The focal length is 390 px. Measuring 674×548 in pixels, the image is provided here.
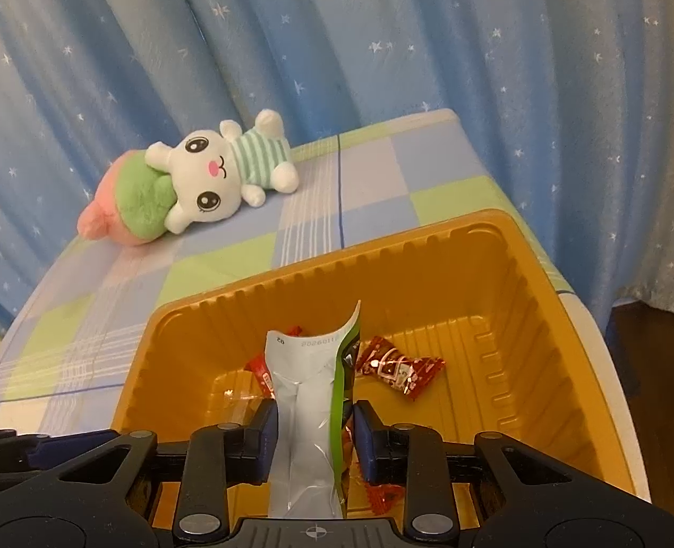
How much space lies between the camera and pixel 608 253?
0.731 meters

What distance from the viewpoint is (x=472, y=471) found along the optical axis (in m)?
0.082

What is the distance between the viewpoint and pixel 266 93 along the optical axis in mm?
628

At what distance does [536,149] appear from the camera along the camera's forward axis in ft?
2.318

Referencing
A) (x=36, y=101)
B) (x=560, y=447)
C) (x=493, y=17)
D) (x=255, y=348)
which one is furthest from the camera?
(x=36, y=101)

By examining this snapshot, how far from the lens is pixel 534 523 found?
50 millimetres

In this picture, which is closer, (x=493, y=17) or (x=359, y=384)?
(x=359, y=384)

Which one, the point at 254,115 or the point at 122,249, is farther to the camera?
the point at 254,115

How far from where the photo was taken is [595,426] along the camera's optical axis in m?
0.127

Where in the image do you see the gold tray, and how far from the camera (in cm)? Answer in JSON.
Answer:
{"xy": [556, 372], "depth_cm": 16.0}

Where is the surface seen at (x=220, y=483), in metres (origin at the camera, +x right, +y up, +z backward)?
(-0.022, -0.039, -0.065)

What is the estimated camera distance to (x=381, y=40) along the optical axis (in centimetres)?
54.3

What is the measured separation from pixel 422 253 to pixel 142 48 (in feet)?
1.847

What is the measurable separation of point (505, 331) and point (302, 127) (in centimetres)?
58.7

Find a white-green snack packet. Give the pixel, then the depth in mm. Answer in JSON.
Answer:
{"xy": [304, 425], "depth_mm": 129}

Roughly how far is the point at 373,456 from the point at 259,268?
0.322 metres

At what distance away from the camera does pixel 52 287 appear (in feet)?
1.965

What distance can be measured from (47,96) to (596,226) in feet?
3.822

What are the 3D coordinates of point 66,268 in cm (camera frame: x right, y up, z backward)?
(-51.7, 2.3, -63.7)
